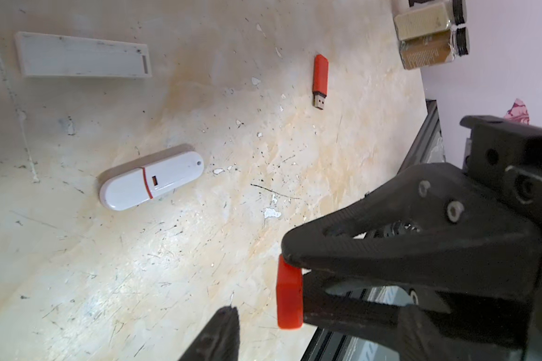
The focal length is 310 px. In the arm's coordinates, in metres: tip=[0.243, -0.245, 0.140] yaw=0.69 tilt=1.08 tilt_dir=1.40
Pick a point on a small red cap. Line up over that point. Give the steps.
Small red cap: at (289, 300)
Spot straight below the gripper: (121, 269)
Error right in the image: about 0.000 m
Error up in the image: about 0.005 m (as if seen from straight overhead; perspective puts the point's pixel below the landing spot)
Image right, in the arm's axes = (cos(yaw), sin(yaw)) = (cos(0.69), sin(0.69)) = (0.771, 0.637)
Image up, in the arm's axes = (-sin(yaw), cos(yaw)) = (-0.637, 0.771)
Move = error right * image right + error up * image up = 0.000 * (0.771, 0.637) + 0.005 * (-0.637, 0.771) = (-0.003, 0.004) m
Target = tip + move = (0.243, -0.245) + (-0.003, 0.004) = (0.240, -0.241) m
Distance to move = sqrt((-0.003)^2 + 0.004^2) = 0.005 m
Lined up to begin with (within 0.02 m)? 0.005 < 0.02, so yes
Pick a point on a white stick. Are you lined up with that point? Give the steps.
White stick: at (152, 180)
Spot straight below the gripper: (121, 269)
Error right in the image: about 0.008 m
Error up in the image: about 0.045 m
Image right, in the arm's axes = (cos(yaw), sin(yaw)) = (cos(0.69), sin(0.69)) = (0.771, 0.637)
Image up, in the arm's axes = (-sin(yaw), cos(yaw)) = (-0.637, 0.771)
Move = error right * image right + error up * image up = 0.008 * (0.771, 0.637) + 0.045 * (-0.637, 0.771) = (-0.022, 0.040) m
Target = tip + move = (0.243, -0.245) + (-0.022, 0.040) = (0.221, -0.205) m
Distance to move = sqrt((-0.022)^2 + 0.040^2) = 0.046 m
Lined up (within 0.02 m)? 0.046 >= 0.02, so no
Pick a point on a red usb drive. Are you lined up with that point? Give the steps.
Red usb drive: at (321, 78)
Spot straight below the gripper: (121, 269)
Error right in the image: about 0.179 m
Error up in the image: about 0.151 m
Image right, in the arm's axes = (cos(yaw), sin(yaw)) = (cos(0.69), sin(0.69)) = (0.771, 0.637)
Image up, in the arm's axes = (-sin(yaw), cos(yaw)) = (-0.637, 0.771)
Move = error right * image right + error up * image up = 0.179 * (0.771, 0.637) + 0.151 * (-0.637, 0.771) = (0.042, 0.230) m
Target = tip + move = (0.243, -0.245) + (0.042, 0.230) = (0.285, -0.015) m
Distance to move = sqrt(0.042^2 + 0.230^2) = 0.234 m
Lined up (within 0.02 m)? 0.234 >= 0.02, so no
